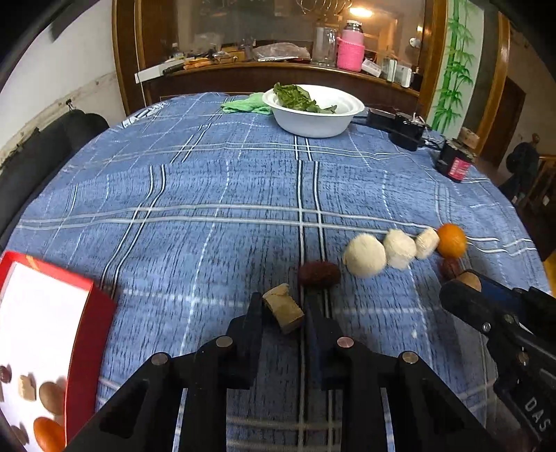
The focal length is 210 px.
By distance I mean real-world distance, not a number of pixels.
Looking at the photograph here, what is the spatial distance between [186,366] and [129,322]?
0.257 ft

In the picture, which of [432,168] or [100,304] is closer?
[100,304]

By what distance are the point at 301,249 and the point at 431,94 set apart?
2.282 feet

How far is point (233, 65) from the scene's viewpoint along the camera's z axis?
51.2 centimetres

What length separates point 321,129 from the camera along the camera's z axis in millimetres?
250

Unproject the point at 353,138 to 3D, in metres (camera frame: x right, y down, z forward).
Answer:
(0.116, -0.169, 0.287)

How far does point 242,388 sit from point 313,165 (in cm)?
18.3

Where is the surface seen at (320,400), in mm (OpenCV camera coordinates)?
(22, 81, 91)

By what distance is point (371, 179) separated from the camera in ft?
0.628

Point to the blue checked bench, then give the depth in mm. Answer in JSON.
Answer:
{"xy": [209, 181], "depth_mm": 197}

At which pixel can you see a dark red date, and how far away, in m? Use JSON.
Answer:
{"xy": [319, 274], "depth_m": 0.126}

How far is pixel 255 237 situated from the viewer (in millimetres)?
156

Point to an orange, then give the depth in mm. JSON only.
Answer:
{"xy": [451, 240], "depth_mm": 134}

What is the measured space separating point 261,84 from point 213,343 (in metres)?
0.738

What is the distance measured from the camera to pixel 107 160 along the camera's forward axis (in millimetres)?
247

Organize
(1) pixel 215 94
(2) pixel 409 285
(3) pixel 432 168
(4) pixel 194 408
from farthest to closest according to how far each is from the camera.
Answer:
(1) pixel 215 94
(3) pixel 432 168
(2) pixel 409 285
(4) pixel 194 408

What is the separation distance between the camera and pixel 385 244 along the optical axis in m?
0.142

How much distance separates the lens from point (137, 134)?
0.300 meters

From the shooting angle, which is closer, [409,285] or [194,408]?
[194,408]

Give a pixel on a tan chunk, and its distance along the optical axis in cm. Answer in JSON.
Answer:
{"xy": [283, 308], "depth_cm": 10.6}

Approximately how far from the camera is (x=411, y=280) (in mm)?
138
